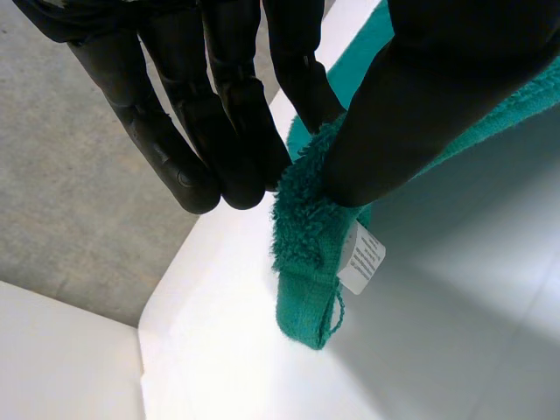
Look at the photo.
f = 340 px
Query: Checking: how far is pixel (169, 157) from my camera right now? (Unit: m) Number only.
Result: 0.124
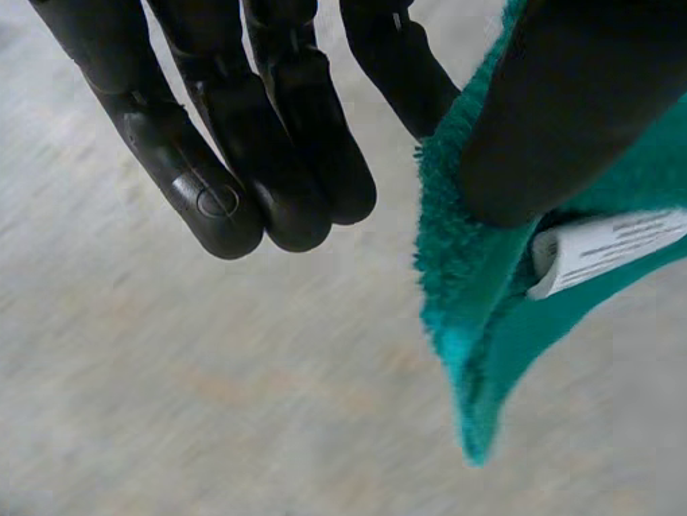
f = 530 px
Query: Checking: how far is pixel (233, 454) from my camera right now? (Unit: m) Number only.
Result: 0.519
